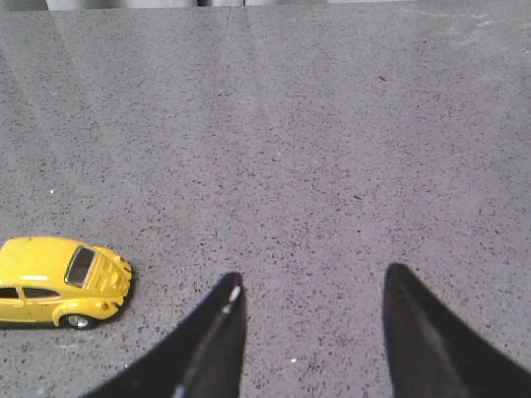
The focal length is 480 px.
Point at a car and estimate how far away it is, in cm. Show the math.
Location: (57, 281)
Edge pixels: (62, 325), (68, 239)
Apparent span = √((68 - 62)² + (325 - 239)²) = 86 px
Actual span ≈ 4.9 cm
Distance from the camera = focal length × actual span / apparent span = 480 × 4.9 / 86 = 27.3 cm
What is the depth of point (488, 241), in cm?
32.8
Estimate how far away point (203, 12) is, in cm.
60.2
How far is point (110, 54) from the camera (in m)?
0.53
